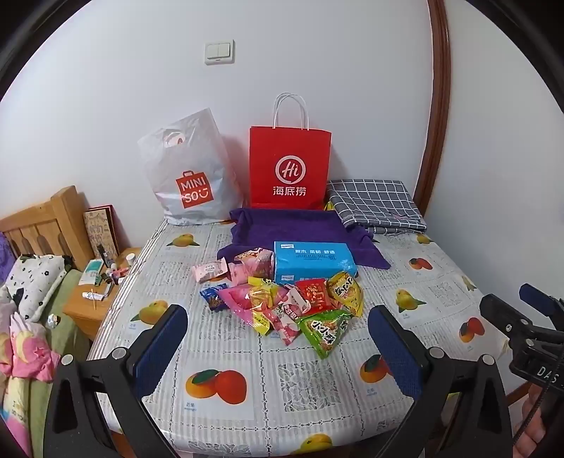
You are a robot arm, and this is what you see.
I'd like the distance from the camera to the spot at (207, 175). [mm] about 521 mm
I'd like the distance from the camera to the spot at (314, 60). [mm] about 472 mm
I'd like the distance from the camera to the spot at (267, 131). [mm] about 510 mm
I'd like the distance from the camera to the spot at (152, 78). [mm] about 440 mm
